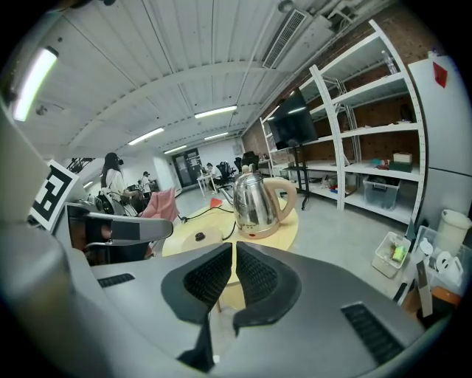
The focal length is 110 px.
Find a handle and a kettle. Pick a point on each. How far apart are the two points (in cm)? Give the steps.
Handle: pixel (273, 184), depth ≈ 31.4 cm
Kettle: pixel (259, 214), depth ≈ 31.4 cm
Gap in the image plane ≈ 9.6 cm
Depth gap = 31.4 − 31.4 = 0.0 cm
Total distance = √(gap in the image plane² + depth gap²) = √(9.6² + 0.0²) = 9.6 cm
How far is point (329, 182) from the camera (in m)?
1.603
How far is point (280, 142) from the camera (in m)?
2.046
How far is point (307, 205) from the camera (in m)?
1.671
